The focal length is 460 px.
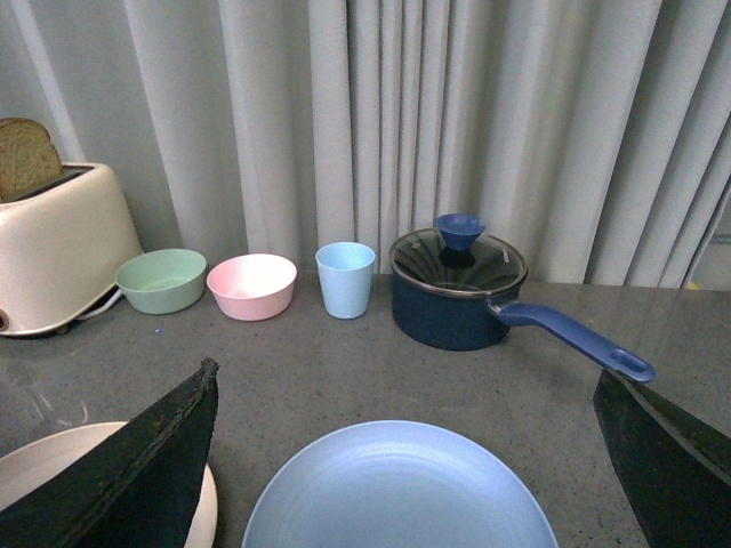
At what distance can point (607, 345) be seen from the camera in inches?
15.69

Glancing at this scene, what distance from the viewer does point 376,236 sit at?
0.661 meters

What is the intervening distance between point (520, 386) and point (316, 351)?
232 mm

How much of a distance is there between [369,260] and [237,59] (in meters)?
0.292

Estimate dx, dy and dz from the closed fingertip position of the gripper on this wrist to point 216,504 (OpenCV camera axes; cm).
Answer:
(-12.1, 14.8, 24.2)

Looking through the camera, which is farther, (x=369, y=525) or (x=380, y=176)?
(x=380, y=176)

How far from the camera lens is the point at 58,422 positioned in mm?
445

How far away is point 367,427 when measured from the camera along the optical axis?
0.401m

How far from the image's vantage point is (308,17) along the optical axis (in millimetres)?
518

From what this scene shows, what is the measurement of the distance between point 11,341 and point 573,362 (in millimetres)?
676

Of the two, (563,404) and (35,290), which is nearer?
(563,404)

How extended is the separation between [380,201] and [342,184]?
0.058 m

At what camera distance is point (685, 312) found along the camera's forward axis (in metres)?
0.616

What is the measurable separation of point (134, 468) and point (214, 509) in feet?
1.037

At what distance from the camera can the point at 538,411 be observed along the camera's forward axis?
1.514ft

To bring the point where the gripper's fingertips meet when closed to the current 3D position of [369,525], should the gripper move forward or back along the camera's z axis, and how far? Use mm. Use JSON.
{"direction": "forward", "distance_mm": 249}

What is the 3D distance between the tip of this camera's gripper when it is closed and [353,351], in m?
0.444

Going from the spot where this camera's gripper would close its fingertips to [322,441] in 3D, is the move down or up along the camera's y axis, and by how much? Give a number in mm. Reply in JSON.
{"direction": "down", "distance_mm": 115}

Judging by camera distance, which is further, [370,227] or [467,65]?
[370,227]

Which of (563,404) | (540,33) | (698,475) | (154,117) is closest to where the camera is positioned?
(698,475)

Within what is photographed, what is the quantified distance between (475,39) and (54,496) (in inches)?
23.17

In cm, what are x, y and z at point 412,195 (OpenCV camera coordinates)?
(6.5, -11.6, 63.2)

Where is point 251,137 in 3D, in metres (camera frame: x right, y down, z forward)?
(-0.148, -0.184, 0.587)

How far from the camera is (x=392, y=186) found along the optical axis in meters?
0.614

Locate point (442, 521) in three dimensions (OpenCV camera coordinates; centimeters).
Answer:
(6.0, 18.9, 35.4)

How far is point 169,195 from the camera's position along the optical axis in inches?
27.34

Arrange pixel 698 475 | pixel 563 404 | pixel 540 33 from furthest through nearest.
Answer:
1. pixel 540 33
2. pixel 563 404
3. pixel 698 475
